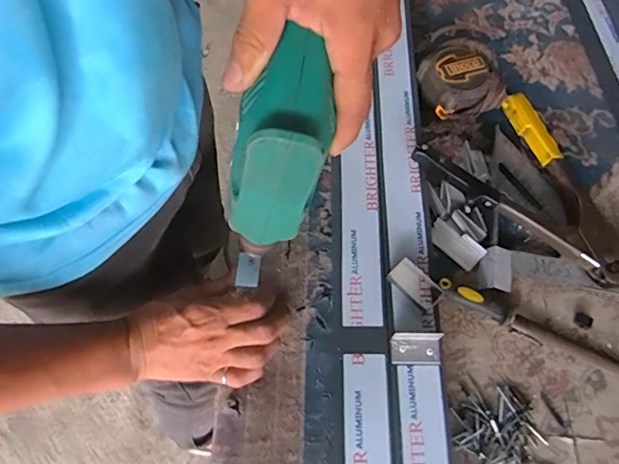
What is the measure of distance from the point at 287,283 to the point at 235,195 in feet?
0.597

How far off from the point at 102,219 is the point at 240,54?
22.1 centimetres

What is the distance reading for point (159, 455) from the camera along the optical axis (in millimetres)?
1134

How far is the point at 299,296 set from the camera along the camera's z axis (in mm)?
499

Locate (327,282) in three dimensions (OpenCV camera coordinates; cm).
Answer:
(1.9, 5.1, 50.4)

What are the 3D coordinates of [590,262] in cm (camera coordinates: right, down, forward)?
(28.3, 3.1, 48.5)

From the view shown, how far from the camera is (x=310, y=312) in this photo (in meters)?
0.493

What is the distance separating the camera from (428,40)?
630 millimetres

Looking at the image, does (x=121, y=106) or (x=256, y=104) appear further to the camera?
(x=121, y=106)

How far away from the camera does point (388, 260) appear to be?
48.8cm

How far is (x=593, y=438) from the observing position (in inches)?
17.82

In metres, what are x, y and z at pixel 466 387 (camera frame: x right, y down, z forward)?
(0.150, 0.148, 0.468)

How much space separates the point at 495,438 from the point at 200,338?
0.282 meters

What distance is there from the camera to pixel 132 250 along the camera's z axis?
489 mm

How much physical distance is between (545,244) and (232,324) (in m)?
0.335

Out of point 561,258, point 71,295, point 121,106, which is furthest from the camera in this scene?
point 561,258

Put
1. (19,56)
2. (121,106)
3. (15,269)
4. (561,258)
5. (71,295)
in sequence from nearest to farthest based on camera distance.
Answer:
1. (19,56)
2. (121,106)
3. (15,269)
4. (71,295)
5. (561,258)

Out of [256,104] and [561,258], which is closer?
[256,104]

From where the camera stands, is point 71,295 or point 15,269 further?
point 71,295

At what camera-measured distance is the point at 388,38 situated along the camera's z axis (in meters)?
0.281

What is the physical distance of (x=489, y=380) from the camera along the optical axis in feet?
1.543

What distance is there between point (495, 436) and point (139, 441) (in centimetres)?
93.7

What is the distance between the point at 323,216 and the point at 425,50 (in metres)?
0.270
